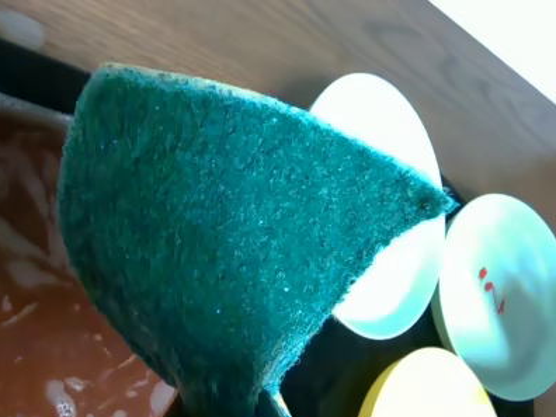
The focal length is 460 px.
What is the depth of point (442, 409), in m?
0.36
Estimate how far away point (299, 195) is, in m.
0.08
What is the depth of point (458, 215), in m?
0.39
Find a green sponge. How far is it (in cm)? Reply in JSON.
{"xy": [233, 209], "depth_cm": 7.7}
